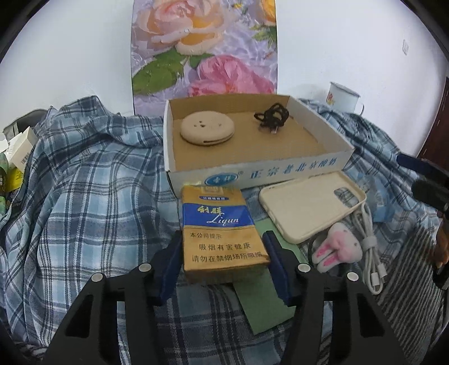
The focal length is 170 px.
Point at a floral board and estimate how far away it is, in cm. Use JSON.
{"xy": [205, 48], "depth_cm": 24.2}
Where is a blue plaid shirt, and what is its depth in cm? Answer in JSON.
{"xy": [84, 196], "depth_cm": 15.5}
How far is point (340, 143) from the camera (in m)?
0.21
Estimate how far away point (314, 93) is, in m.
0.46
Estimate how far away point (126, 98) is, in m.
0.33
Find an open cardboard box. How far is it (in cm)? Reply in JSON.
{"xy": [281, 173], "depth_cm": 17.4}
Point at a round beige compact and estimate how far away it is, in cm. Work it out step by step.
Pixel: (207, 128)
Opposite edges: (180, 129), (235, 127)
Size in pixels = √((235 - 180)² + (129 - 127)²) = 55 px
Physical size ≈ 7.9 cm
Distance from the camera = focal length · physical size / size in pixels = 170 · 7.9 / 55 = 24.4 cm
